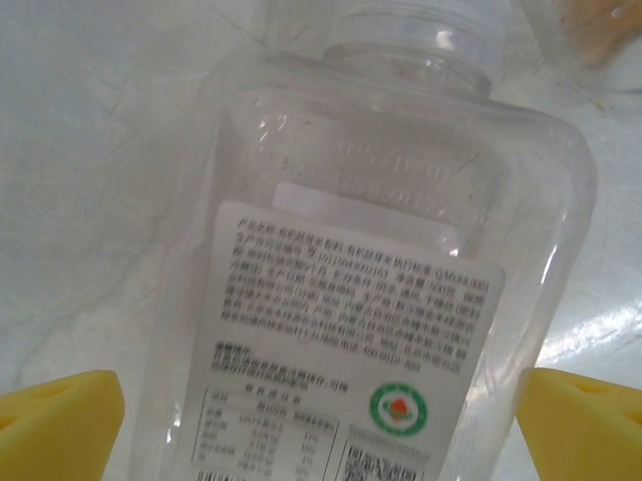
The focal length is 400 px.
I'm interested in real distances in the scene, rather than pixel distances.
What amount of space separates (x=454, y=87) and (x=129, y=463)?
0.187m

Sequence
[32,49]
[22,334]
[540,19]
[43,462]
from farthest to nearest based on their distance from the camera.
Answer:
1. [22,334]
2. [32,49]
3. [540,19]
4. [43,462]

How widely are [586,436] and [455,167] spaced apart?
0.259ft

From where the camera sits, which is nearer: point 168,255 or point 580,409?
point 580,409

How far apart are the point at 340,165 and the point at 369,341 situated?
6.3cm

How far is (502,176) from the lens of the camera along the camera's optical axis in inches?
4.79

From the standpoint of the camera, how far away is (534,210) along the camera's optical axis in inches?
4.84

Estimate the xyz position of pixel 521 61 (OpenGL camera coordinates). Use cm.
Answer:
(6.1, 5.4, -11.6)

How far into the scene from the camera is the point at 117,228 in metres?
0.143

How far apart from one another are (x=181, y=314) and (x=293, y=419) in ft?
0.244

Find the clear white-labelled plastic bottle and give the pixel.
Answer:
(381,301)

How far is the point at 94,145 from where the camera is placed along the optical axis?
13.8cm

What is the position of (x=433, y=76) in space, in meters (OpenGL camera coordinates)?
(0.036, 0.051, -0.120)

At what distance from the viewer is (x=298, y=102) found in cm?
12.6

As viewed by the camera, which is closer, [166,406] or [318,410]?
[318,410]

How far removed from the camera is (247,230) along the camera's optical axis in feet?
0.271

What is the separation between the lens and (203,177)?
0.135 meters

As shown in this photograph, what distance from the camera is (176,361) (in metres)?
0.149
